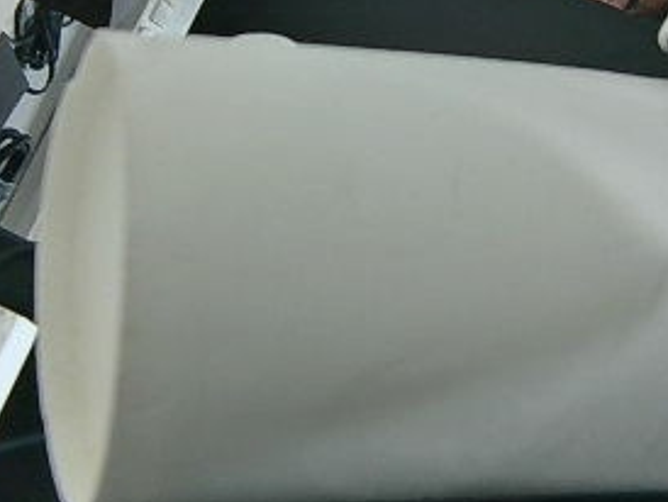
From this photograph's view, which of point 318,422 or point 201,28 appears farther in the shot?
point 201,28

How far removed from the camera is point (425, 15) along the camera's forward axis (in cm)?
63.2

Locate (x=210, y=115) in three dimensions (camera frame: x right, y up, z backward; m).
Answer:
(-0.011, 0.012, -0.104)

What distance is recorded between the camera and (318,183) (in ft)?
0.34

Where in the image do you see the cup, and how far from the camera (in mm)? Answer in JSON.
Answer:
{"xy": [405, 274], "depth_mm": 101}

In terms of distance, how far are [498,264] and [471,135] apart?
0.01 m

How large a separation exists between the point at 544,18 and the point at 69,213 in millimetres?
541

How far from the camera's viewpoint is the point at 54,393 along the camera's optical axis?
11.7 cm

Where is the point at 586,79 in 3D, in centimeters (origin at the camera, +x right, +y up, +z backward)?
(2.7, 1.8, -12.0)

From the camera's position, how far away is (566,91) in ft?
0.38

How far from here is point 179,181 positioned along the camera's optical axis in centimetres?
9.9

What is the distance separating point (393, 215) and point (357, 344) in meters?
0.01

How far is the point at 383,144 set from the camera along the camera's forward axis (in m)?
0.10

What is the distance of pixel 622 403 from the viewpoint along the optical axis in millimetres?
107

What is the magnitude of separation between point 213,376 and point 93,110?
0.03 meters

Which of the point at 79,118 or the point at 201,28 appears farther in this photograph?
the point at 201,28

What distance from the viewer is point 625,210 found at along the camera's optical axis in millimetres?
107
